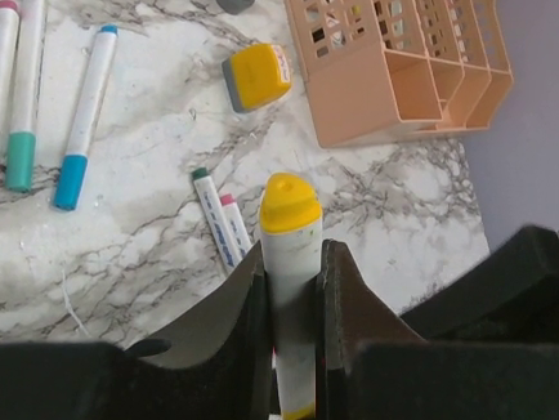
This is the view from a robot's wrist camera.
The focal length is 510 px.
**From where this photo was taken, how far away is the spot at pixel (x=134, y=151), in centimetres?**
33.4

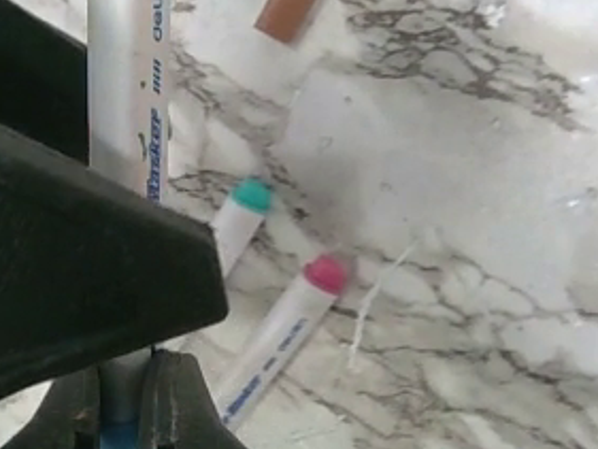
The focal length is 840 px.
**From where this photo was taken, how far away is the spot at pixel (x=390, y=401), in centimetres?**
23.9

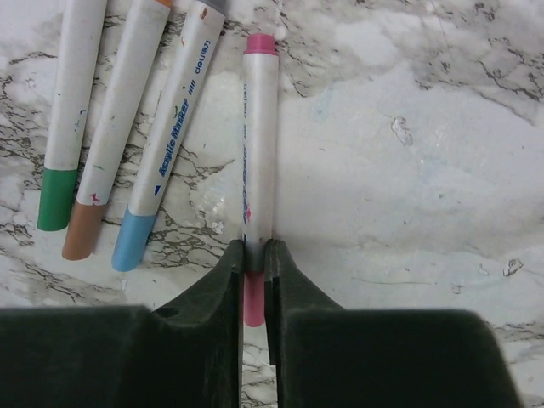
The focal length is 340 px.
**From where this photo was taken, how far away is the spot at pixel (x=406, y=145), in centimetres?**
13.3

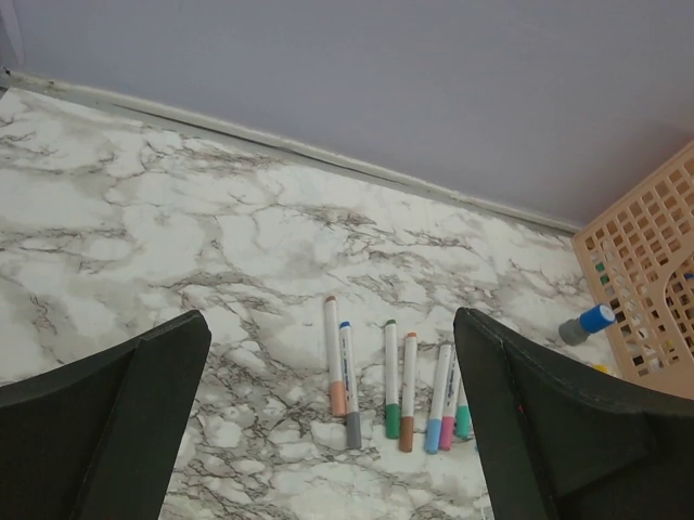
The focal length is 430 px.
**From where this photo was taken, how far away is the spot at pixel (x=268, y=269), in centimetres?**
45.2

